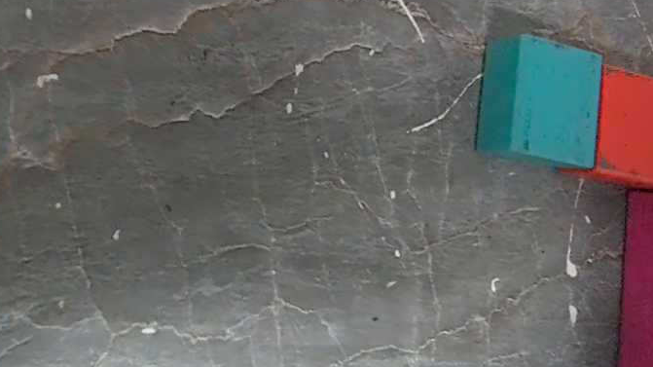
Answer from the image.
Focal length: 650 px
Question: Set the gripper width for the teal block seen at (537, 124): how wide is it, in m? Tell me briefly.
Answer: 0.033 m wide.

